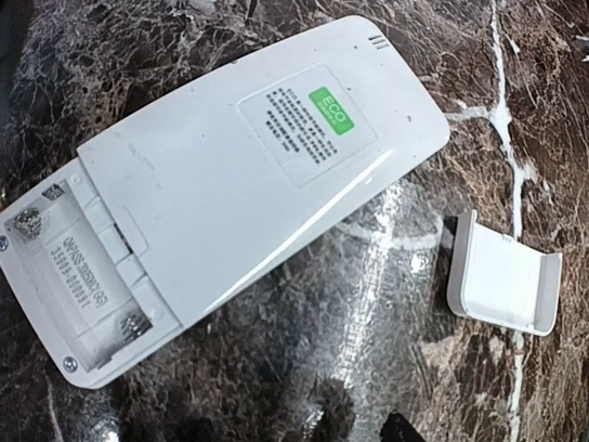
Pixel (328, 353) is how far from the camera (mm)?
107mm.
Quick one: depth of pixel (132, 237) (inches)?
About 3.3in.
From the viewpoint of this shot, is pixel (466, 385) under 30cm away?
Yes
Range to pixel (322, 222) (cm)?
The depth is 9.6cm.
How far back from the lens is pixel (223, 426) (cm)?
The depth is 9.5cm.
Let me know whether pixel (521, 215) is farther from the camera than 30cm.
No
